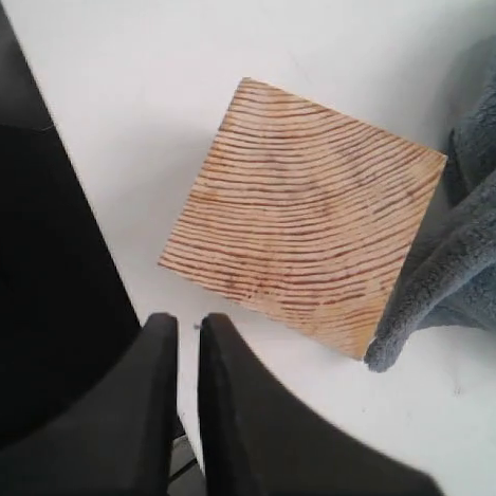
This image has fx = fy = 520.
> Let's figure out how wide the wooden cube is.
7.8 cm
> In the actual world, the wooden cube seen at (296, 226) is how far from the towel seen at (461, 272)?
7.0 cm
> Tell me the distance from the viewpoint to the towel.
20.1 cm
